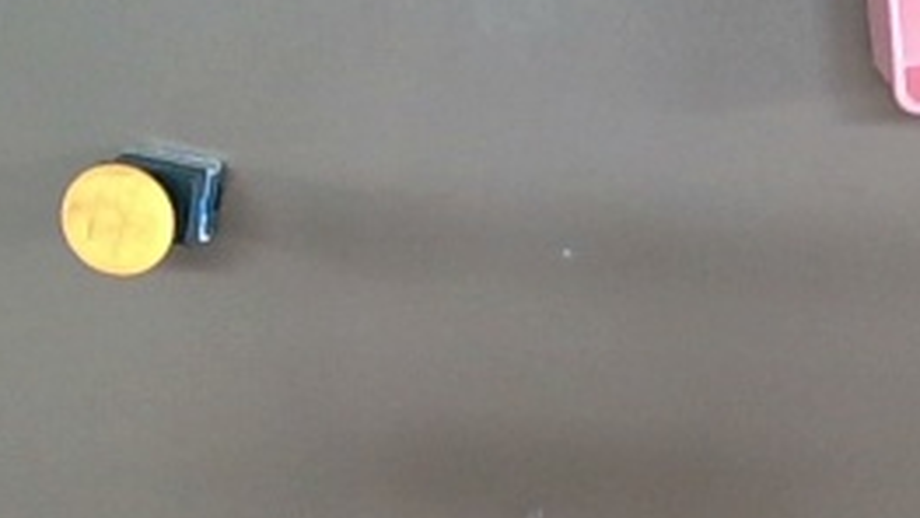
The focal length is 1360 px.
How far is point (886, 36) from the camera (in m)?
0.469
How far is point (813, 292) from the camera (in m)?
0.546
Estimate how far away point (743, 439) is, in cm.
56.3
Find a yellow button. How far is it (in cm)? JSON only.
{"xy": [117, 218], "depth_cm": 46.2}
